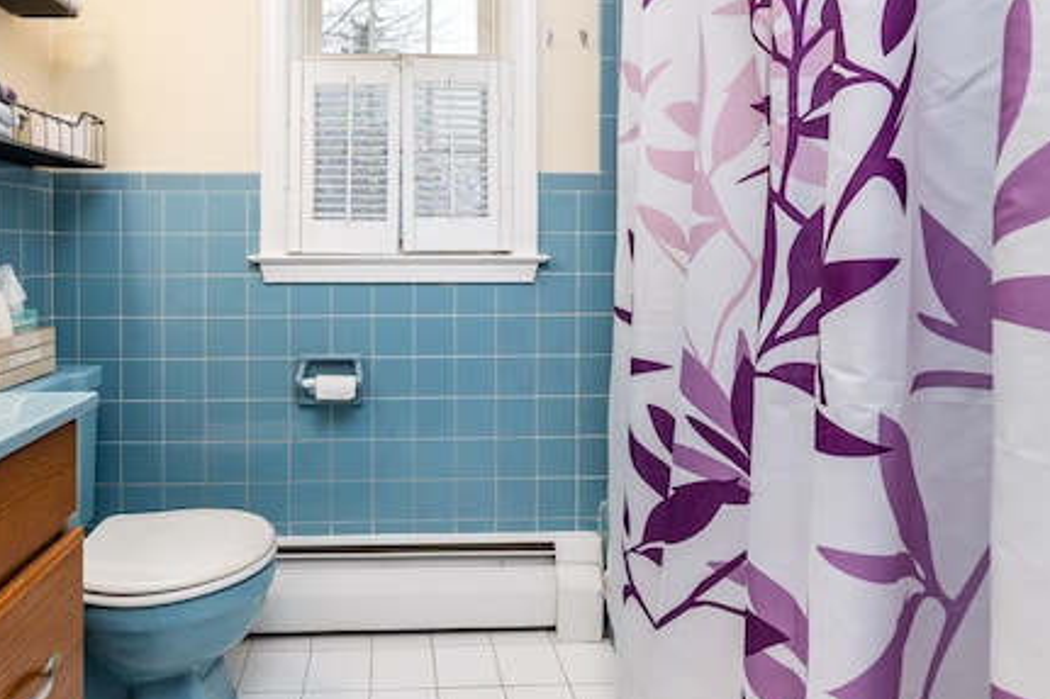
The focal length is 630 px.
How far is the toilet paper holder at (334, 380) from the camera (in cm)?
166.7
